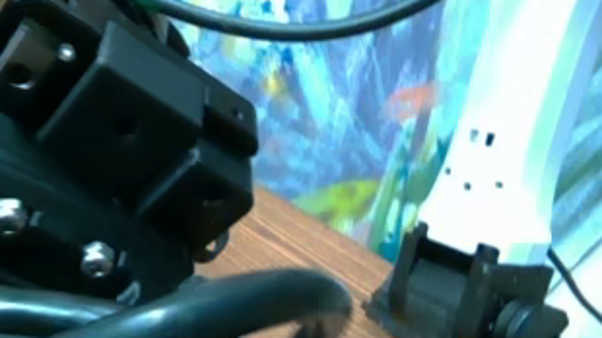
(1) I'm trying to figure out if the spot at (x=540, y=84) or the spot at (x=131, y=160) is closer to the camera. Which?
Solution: The spot at (x=131, y=160).
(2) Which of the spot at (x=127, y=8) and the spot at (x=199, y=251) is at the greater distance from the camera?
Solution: The spot at (x=127, y=8).
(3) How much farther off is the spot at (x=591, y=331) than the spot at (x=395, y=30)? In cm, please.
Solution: 35.9 centimeters.
